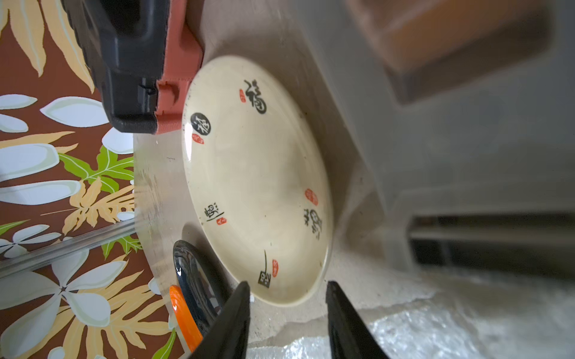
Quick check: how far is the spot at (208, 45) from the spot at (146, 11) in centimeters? 4.1 centimeters
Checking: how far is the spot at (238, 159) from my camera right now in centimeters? 14.9 centimeters
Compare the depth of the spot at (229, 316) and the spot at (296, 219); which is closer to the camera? The spot at (229, 316)
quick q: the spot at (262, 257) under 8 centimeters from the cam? No
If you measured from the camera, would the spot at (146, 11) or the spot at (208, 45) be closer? The spot at (146, 11)
